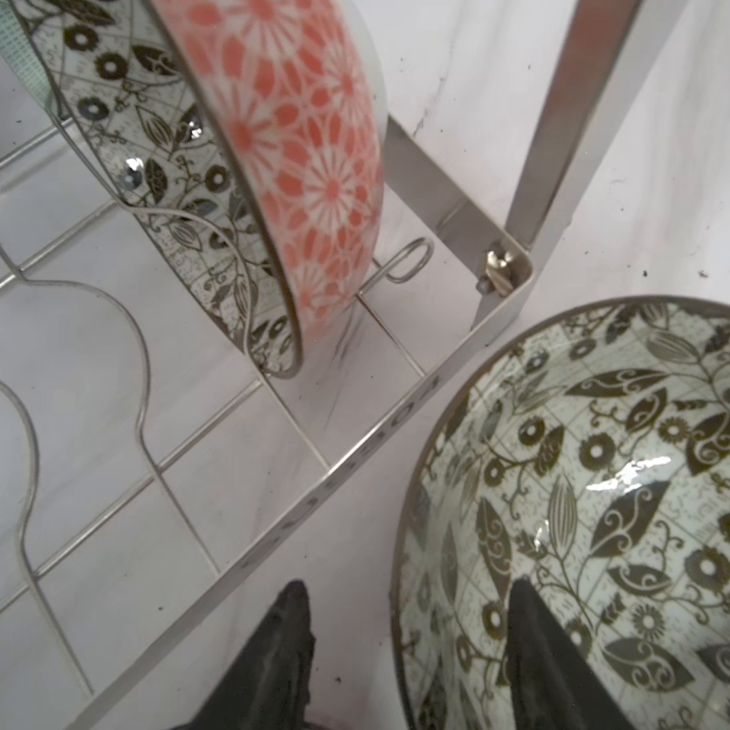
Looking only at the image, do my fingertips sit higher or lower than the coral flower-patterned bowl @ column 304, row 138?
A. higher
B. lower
B
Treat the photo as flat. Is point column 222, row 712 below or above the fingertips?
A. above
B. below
B
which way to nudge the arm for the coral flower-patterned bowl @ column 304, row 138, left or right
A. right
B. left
B
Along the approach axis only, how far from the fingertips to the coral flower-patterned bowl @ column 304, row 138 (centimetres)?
1.9 centimetres
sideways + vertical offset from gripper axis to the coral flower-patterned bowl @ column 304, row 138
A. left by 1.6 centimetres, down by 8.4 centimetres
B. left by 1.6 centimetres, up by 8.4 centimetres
B
